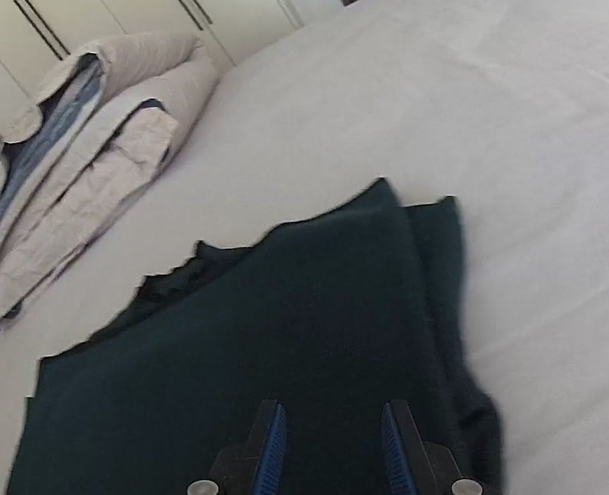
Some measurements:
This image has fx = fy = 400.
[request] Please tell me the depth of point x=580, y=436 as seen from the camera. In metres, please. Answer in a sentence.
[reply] From where the picture was taken, point x=580, y=436 is about 0.120m away.
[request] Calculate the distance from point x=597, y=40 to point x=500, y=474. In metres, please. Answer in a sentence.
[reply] The real-world distance between point x=597, y=40 and point x=500, y=474 is approximately 0.437m.
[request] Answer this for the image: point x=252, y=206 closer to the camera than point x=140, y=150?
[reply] yes
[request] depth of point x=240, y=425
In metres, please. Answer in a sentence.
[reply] In camera coordinates, point x=240, y=425 has a depth of 0.205m.
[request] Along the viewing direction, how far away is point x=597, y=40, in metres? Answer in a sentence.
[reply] Judging by eye, point x=597, y=40 is 0.309m from the camera.
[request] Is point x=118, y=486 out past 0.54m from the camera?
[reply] no
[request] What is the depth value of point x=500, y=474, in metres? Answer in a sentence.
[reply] The camera is separated from point x=500, y=474 by 0.126m.
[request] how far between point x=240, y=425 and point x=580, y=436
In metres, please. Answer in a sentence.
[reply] Taking depth into account, point x=240, y=425 and point x=580, y=436 are 0.170m apart.
